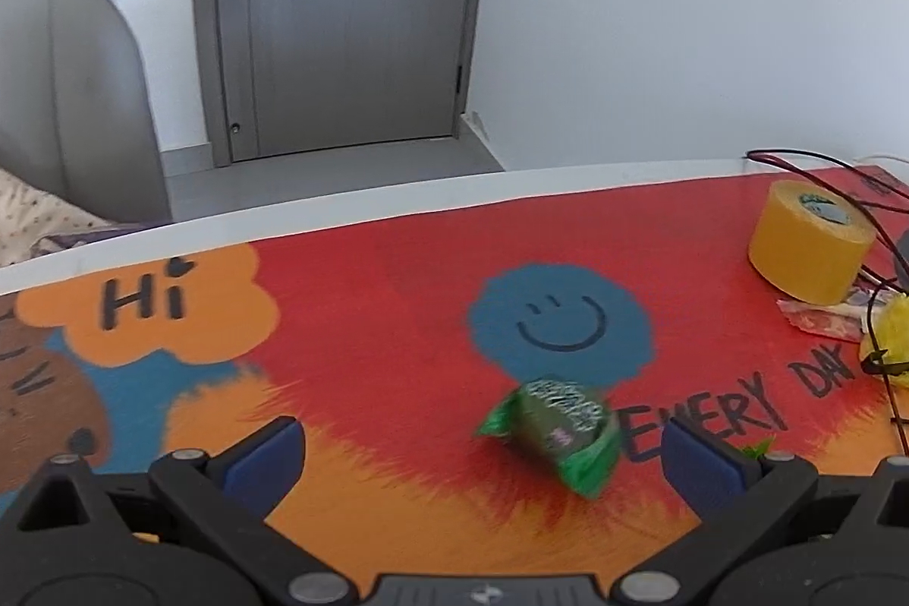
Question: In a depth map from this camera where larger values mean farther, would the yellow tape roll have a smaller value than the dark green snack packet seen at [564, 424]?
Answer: no

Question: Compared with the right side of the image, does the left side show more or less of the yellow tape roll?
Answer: less

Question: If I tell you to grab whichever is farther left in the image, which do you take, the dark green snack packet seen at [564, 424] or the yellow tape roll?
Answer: the dark green snack packet

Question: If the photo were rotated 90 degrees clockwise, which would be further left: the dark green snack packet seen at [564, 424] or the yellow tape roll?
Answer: the dark green snack packet

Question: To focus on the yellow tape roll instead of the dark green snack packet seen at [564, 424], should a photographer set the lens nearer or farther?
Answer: farther

